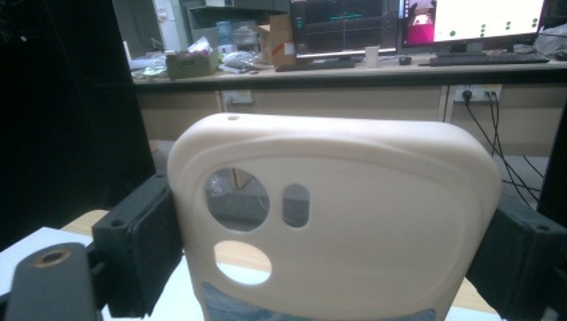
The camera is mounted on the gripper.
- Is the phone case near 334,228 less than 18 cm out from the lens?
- Yes.
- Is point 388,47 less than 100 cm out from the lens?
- No.
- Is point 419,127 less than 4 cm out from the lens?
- No.
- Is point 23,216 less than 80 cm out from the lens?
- No.
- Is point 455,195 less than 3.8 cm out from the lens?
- No.
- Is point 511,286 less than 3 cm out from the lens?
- No.
